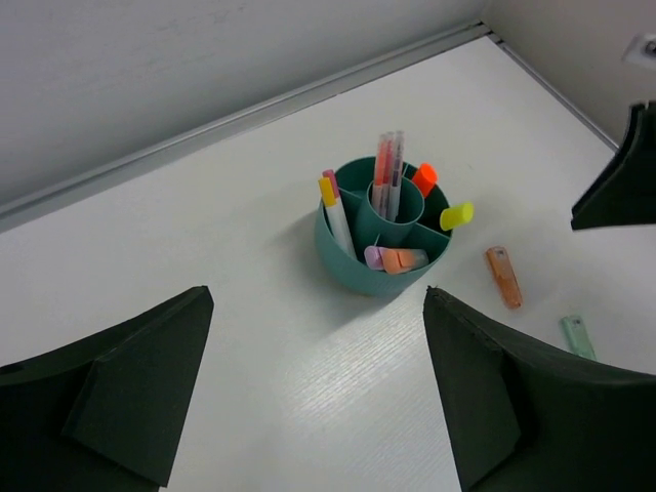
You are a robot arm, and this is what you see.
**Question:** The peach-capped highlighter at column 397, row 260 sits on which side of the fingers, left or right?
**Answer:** right

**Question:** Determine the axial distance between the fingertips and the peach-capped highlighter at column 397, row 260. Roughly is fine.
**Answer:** Estimated 144 mm.

